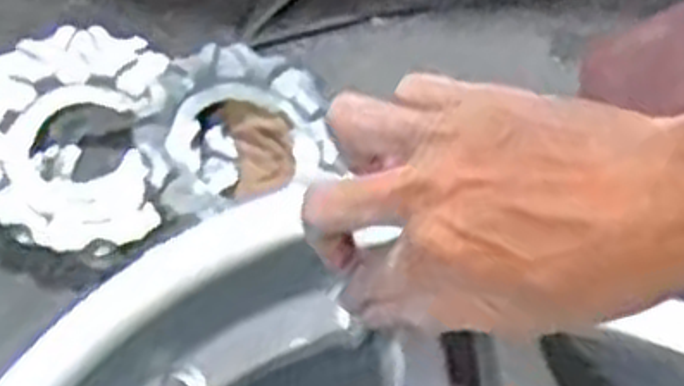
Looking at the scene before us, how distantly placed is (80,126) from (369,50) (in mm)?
197

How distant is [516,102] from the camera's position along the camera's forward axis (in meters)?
0.445

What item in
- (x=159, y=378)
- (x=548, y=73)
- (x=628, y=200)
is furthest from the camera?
(x=548, y=73)

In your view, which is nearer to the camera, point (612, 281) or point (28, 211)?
point (612, 281)

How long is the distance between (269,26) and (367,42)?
2.68 inches

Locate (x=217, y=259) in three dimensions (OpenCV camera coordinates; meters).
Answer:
(-0.052, 0.028, 0.510)

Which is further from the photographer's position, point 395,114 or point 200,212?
point 200,212

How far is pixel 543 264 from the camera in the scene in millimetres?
415

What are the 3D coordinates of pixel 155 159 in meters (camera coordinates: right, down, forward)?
(-0.108, -0.020, 0.711)

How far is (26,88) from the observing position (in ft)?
2.429

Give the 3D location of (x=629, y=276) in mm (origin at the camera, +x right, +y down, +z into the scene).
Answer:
(95, 28, 410)

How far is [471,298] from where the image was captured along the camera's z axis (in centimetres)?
44.4

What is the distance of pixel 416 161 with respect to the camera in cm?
44.1

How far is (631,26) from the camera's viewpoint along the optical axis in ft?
2.633

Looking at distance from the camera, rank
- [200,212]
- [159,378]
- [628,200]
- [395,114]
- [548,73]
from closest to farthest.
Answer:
[628,200] → [395,114] → [159,378] → [200,212] → [548,73]

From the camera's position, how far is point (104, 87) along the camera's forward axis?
75.5cm

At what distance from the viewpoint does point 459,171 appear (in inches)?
17.06

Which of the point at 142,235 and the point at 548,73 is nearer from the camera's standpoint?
the point at 142,235

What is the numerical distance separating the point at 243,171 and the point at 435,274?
343mm

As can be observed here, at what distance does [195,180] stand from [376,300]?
27.3 cm

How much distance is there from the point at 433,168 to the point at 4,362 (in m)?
0.362

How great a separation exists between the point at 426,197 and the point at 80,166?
0.380 m

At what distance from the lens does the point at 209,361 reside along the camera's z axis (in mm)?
524
